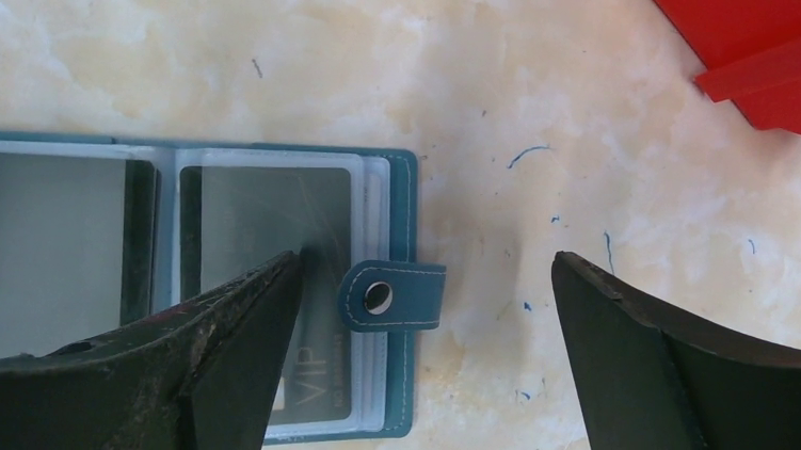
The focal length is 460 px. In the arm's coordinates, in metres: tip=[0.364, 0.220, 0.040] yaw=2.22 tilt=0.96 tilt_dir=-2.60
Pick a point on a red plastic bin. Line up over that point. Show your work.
Red plastic bin: at (775, 4)
Going straight down, the gripper lands at: (429, 260)
Error right in the image ~ 0.106 m
Error up in the image ~ 0.082 m
Image right, in the arm's axes = (cos(yaw), sin(yaw)) = (cos(2.22), sin(2.22)) = (-0.605, 0.797)
Image up, in the arm's axes = (-sin(yaw), cos(yaw)) = (-0.797, -0.605)
Move = error right * image right + error up * image up = 0.106 * (-0.605, 0.797) + 0.082 * (-0.797, -0.605) = (-0.129, 0.035) m
Goal = tip + move = (0.364, 0.220) + (-0.129, 0.035) = (0.235, 0.255) m
Length of the move = sqrt((-0.129)**2 + 0.035**2) = 0.134 m
Lined up before moving (within 0.02 m)? 0.134 >= 0.02, so no
